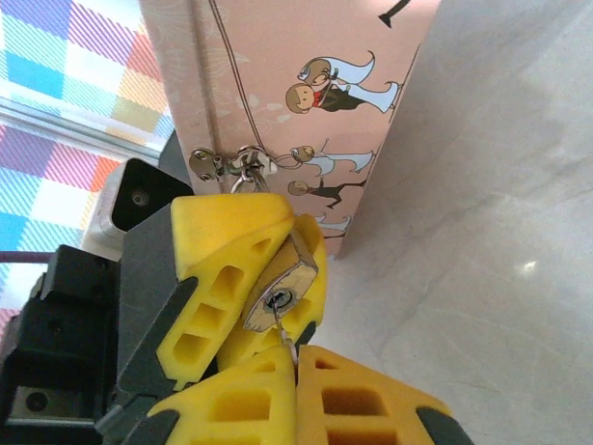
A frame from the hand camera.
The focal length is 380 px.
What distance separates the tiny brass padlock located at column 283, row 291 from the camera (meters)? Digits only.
0.116
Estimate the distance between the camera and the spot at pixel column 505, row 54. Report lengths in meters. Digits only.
0.199
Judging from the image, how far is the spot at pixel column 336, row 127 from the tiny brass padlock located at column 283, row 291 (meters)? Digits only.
0.069
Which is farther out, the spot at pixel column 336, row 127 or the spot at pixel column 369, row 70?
spot at pixel column 336, row 127
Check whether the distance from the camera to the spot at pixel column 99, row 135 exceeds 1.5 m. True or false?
false
